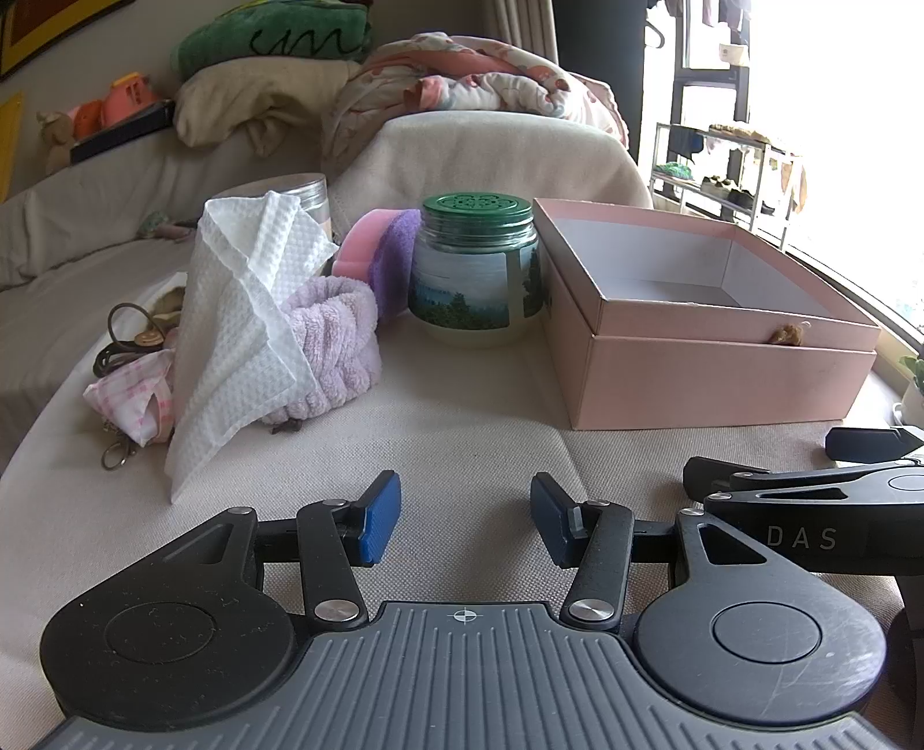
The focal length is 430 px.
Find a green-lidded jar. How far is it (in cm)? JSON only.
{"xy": [476, 274], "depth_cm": 22.9}
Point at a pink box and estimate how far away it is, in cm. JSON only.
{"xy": [665, 311], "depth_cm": 17.0}
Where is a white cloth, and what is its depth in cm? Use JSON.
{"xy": [242, 366], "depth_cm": 14.6}
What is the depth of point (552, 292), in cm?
23.9
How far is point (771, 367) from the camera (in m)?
0.181
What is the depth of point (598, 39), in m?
0.712
